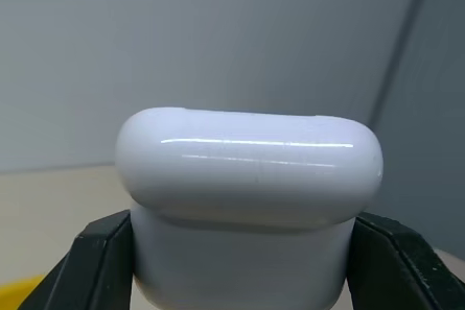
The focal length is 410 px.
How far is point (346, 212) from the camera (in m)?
0.077
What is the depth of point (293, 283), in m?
0.088
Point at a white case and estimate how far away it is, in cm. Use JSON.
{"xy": [250, 216], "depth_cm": 7.9}
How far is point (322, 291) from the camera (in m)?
0.089
